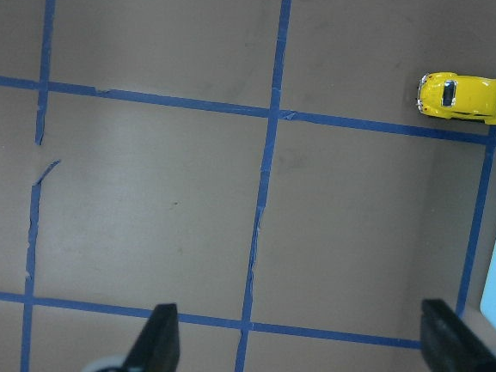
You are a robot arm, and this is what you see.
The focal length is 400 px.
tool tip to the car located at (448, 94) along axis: 25.1 centimetres.
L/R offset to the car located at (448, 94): Right 16.7 centimetres.
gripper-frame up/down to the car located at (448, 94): Up 10.1 centimetres.
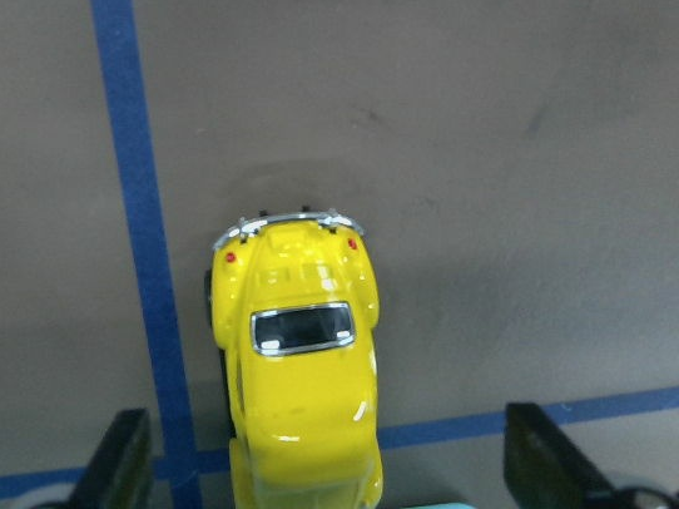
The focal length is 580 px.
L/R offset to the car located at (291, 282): Left 0.9 centimetres.
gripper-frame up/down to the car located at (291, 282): Up 3.9 centimetres.
